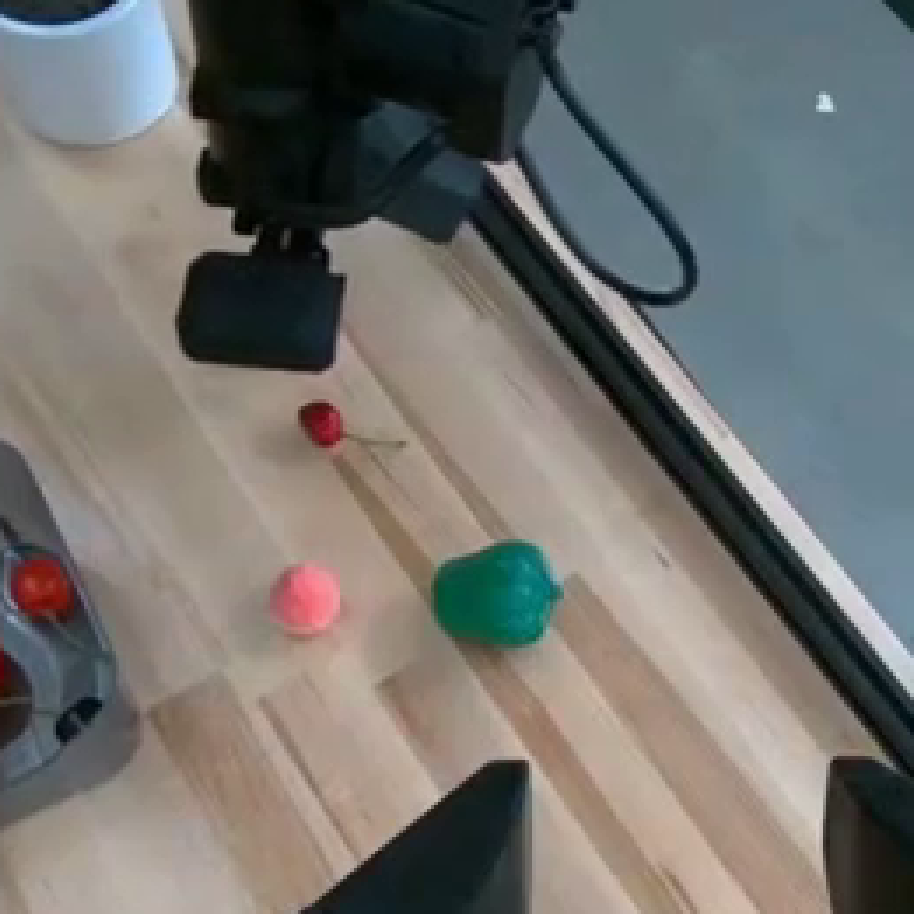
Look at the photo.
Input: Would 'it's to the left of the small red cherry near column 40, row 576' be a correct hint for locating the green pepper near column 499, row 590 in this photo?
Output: no
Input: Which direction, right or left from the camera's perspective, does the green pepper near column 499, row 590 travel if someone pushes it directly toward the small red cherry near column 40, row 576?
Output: left
